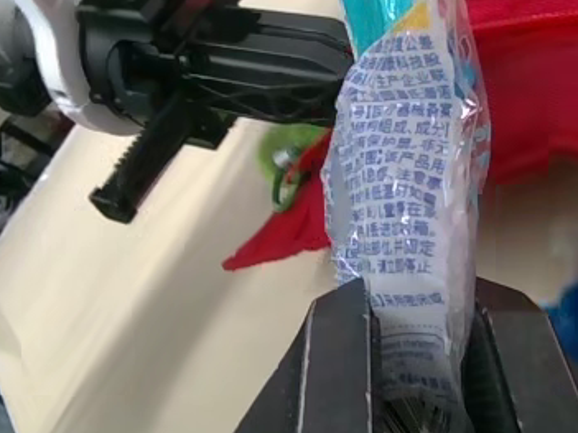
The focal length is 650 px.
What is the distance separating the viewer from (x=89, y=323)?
1.229ft

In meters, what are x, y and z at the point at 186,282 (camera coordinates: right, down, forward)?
(-0.049, 0.032, 0.316)

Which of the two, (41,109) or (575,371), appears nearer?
(575,371)

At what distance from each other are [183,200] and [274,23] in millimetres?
177

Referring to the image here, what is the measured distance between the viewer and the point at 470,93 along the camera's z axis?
83mm

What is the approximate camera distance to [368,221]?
0.082 metres

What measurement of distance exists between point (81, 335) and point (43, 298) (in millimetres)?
88

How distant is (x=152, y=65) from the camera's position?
0.208 m

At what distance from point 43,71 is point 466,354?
187 mm

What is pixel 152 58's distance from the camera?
206 millimetres

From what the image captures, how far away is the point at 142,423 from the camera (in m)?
0.283

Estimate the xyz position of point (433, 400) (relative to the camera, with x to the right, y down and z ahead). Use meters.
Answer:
(0.016, 0.020, 0.069)

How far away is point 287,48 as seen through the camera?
193 mm

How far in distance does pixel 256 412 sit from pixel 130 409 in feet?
0.818

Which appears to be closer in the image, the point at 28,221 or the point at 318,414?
the point at 318,414

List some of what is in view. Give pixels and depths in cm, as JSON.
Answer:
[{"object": "packet", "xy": [405, 181], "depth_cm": 8.0}]

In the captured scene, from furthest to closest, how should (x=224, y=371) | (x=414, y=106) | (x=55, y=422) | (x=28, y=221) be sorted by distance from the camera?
(x=28, y=221)
(x=55, y=422)
(x=224, y=371)
(x=414, y=106)

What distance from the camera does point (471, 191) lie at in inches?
3.07
